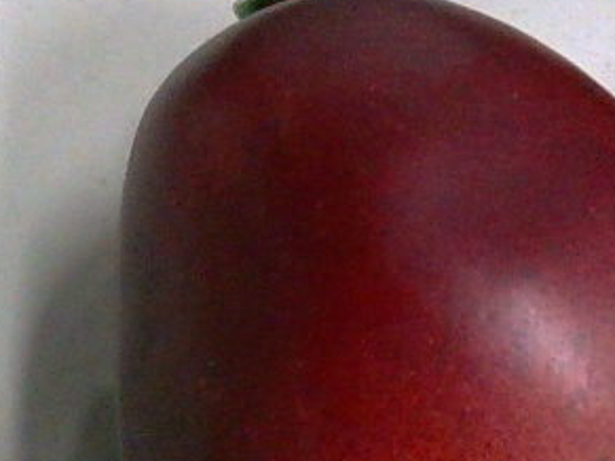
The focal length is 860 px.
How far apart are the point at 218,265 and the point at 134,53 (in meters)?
0.062

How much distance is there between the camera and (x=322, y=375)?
0.062 metres

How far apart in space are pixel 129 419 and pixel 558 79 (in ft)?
0.155

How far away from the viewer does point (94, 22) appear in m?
0.122

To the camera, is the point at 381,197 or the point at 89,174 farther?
the point at 89,174

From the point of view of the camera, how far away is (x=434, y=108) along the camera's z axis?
0.069 metres

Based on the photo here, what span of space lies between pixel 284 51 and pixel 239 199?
0.048 ft

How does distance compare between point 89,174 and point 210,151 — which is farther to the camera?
point 89,174

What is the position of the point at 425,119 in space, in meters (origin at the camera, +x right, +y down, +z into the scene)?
(0.010, -0.009, 0.068)

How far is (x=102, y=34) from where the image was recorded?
12.2 cm

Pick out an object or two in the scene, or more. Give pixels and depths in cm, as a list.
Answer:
- dark red mango [463, 394]: 6.0 cm

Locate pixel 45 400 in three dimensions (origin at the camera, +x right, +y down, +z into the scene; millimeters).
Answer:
(-33, 22, 111)

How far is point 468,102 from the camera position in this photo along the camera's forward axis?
0.226ft

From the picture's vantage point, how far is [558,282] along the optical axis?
0.062 meters

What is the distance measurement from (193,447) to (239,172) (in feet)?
0.073

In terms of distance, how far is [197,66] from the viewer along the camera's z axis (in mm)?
81

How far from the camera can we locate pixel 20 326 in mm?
113

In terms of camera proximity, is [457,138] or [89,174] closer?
[457,138]
